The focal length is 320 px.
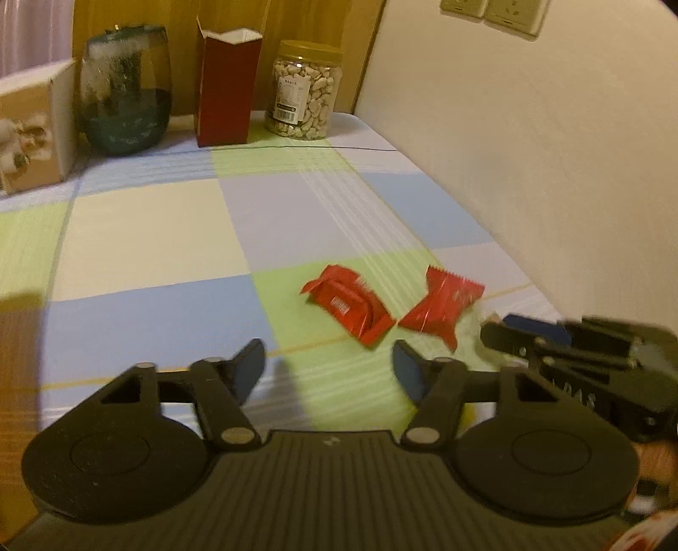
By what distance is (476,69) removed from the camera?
0.32 meters

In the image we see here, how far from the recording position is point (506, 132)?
1.019ft

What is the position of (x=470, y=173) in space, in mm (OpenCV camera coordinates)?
(185, -123, 374)

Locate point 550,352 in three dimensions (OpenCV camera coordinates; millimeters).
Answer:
(124, 48, 142)

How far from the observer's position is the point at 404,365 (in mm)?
122

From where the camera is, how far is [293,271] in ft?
0.81

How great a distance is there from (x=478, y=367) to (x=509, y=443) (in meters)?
0.18

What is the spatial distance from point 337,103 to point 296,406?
1.759 feet

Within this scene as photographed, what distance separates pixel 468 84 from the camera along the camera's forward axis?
0.34m

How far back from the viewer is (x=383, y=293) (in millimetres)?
252

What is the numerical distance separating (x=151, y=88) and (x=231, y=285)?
0.897 ft

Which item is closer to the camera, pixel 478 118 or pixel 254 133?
pixel 478 118

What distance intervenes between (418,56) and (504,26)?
0.531ft

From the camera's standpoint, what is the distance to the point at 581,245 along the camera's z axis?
10.03 inches

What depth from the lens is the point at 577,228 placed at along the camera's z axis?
25.7 centimetres

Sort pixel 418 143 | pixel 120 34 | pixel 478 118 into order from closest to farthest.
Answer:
pixel 120 34
pixel 478 118
pixel 418 143

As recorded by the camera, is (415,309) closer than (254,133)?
Yes

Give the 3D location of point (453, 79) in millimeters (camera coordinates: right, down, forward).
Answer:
(170, -258, 355)

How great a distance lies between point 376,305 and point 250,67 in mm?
304

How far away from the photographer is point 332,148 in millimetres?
428

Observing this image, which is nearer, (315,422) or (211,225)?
(315,422)

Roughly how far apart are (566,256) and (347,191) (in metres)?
0.26

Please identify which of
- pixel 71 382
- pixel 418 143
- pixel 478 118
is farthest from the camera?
pixel 418 143
